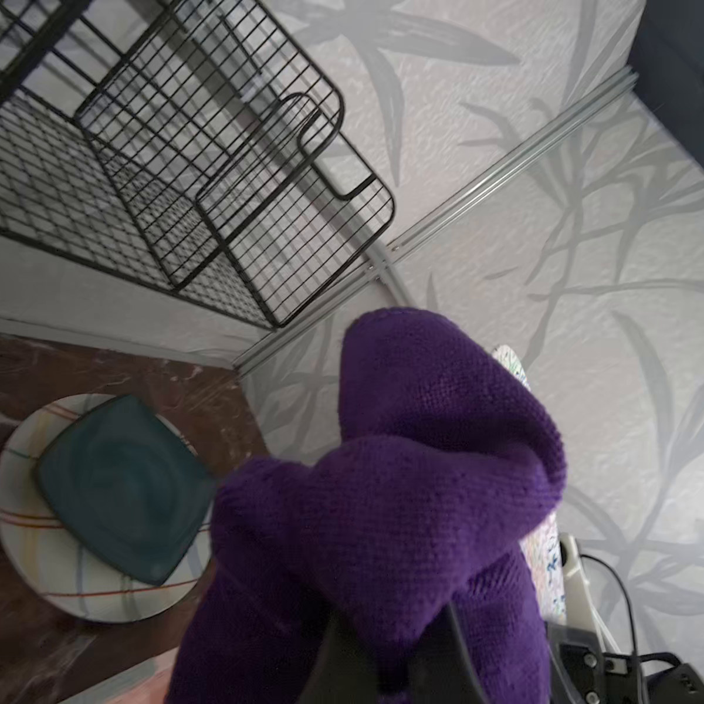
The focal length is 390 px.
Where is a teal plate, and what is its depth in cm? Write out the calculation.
Pixel: (126, 487)
Edges: (66, 428), (188, 547)
Apparent span = √((188 − 66)² + (547 − 428)²) = 170 px
Real span ≈ 18.8 cm
Distance from the camera = focal length × real span ÷ apparent span = 390 × 18.8 ÷ 170 = 43.1 cm
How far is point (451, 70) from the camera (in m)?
0.533
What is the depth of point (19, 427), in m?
0.400
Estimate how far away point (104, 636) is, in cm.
37.9
